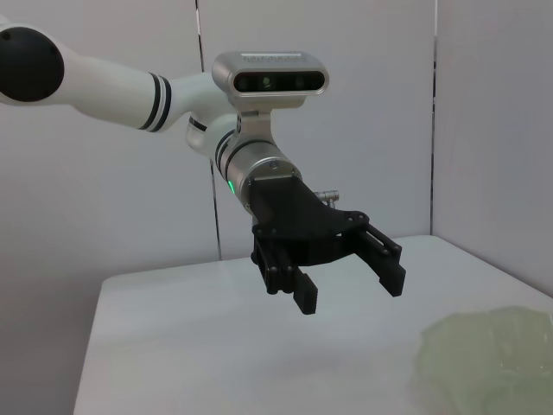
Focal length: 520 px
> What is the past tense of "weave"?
Wove
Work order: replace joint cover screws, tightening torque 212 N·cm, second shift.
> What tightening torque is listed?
The listed tightening torque is 212 N·cm.
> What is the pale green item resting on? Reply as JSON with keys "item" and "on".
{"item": "pale green item", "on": "white table"}
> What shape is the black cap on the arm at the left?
Round
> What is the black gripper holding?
The black gripper isn't holding anything.
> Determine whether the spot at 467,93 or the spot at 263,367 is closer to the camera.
The spot at 263,367, it seems.
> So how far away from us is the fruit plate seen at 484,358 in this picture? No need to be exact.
I'd say 21 inches.
